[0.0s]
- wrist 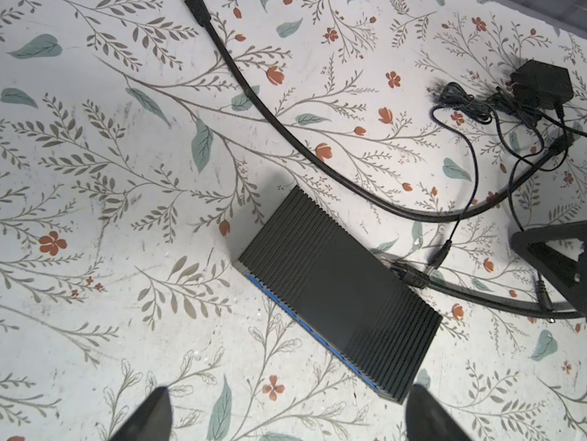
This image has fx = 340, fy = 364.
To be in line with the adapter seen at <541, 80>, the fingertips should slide 0.26 m to the right.
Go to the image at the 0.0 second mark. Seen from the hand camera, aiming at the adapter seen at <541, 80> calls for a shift up.
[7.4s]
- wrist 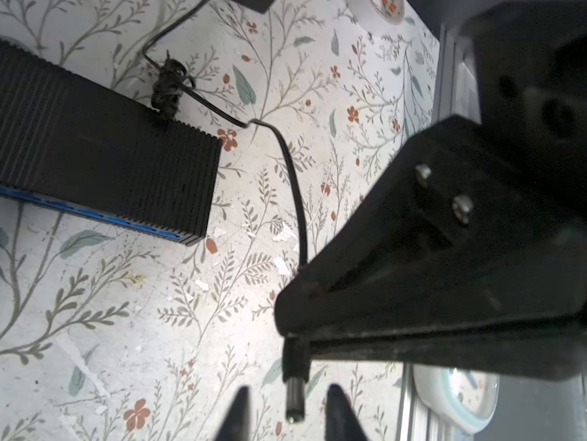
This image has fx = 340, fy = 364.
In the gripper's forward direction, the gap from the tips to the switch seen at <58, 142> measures 0.11 m.
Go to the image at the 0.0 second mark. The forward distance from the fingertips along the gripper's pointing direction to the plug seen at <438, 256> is 0.16 m.
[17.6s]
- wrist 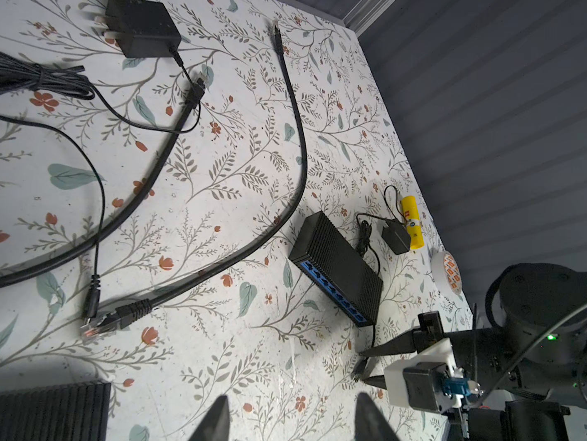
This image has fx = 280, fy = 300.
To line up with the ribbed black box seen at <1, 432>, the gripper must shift left.
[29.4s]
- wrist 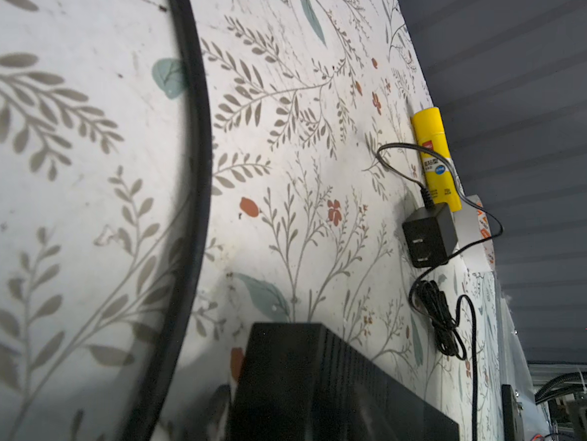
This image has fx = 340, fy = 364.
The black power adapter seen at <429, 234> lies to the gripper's right.
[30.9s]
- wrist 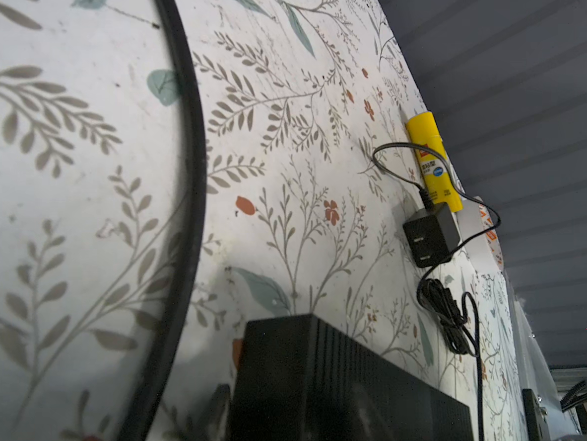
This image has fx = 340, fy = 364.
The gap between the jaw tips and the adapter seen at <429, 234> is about 0.19 m.
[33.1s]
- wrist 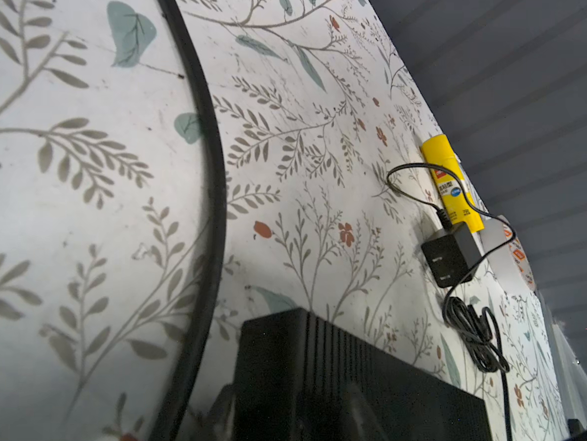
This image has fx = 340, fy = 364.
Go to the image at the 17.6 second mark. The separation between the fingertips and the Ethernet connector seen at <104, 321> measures 0.15 m.
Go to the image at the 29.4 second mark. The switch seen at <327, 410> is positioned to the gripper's right.
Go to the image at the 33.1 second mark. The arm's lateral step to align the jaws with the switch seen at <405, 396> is 0.05 m to the right.
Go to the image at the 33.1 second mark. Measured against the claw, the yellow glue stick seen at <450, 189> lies right.
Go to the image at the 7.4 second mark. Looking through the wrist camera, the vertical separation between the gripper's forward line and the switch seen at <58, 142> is 0.04 m up.
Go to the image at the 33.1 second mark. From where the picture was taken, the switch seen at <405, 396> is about 0.13 m away.
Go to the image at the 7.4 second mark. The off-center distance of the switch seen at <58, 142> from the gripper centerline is 0.11 m to the left.
